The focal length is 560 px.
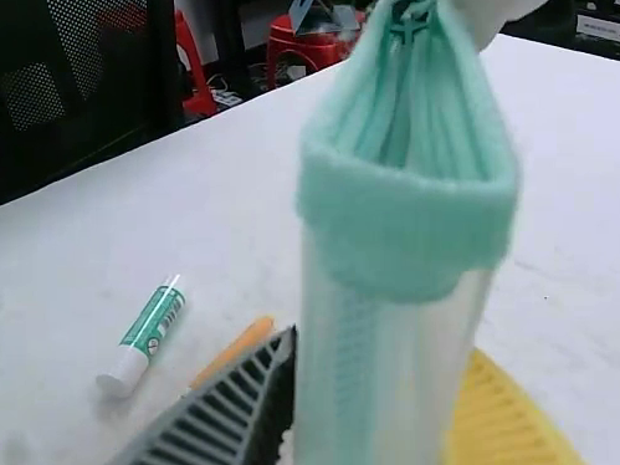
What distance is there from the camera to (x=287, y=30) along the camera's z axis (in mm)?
1883

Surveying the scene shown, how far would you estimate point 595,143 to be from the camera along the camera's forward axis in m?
0.46

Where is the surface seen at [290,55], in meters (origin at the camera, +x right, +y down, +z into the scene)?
(-0.068, -0.607, 1.930)

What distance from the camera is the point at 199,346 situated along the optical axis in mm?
332

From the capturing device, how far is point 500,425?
99mm

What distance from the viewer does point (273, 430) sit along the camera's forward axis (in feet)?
0.35

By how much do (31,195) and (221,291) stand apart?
217 millimetres

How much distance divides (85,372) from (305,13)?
1.69m

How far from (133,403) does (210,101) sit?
6.505 feet

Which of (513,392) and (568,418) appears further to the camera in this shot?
(568,418)

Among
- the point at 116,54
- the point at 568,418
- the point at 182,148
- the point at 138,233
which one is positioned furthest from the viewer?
the point at 116,54

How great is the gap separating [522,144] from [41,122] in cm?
48.4

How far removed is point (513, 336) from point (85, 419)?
236 millimetres

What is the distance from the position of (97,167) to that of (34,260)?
123 millimetres

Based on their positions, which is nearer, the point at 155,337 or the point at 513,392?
the point at 513,392

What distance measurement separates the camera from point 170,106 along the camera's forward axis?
0.72m

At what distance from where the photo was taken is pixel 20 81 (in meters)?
0.56

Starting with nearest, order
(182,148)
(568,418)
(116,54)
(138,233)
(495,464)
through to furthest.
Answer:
(495,464) < (568,418) < (138,233) < (182,148) < (116,54)

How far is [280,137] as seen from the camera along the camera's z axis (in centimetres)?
51.8

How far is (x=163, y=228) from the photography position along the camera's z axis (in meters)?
0.43

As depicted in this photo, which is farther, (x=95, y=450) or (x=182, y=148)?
(x=182, y=148)

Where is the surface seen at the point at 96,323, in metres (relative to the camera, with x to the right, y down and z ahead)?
(-0.132, 0.057, 0.355)

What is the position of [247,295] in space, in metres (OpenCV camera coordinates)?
(-0.040, 0.040, 0.360)
